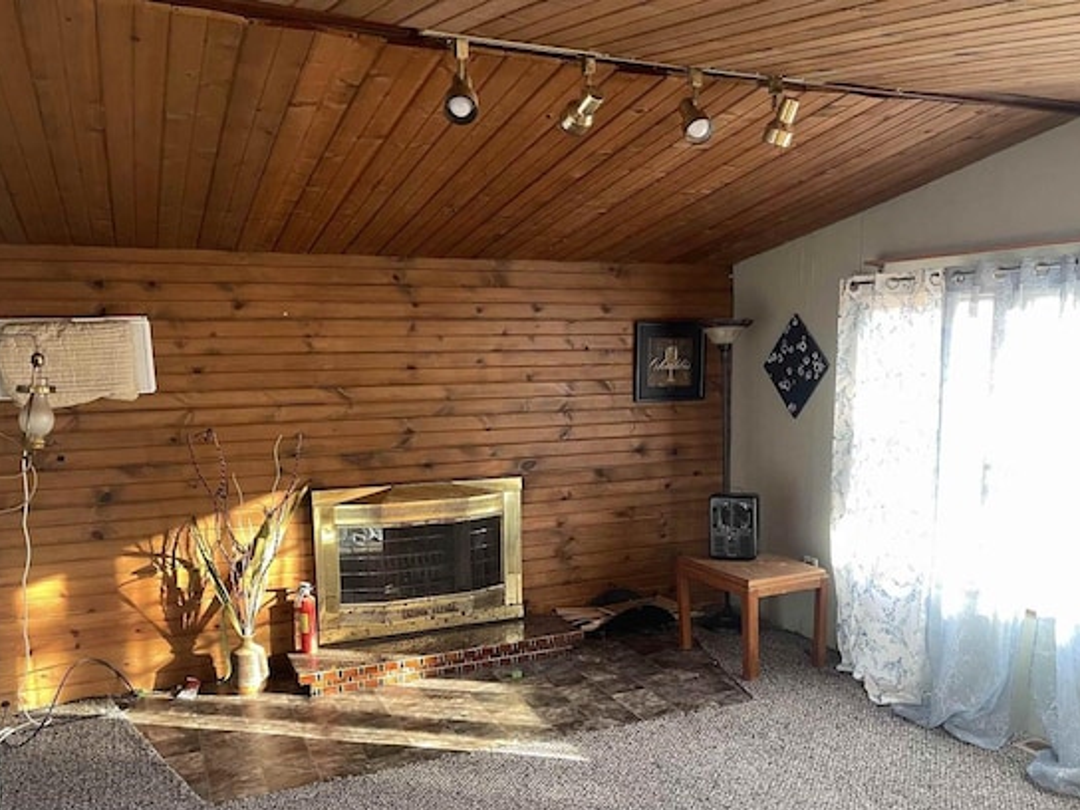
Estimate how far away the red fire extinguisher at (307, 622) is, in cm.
465.6
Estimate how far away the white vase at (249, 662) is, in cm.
449.8
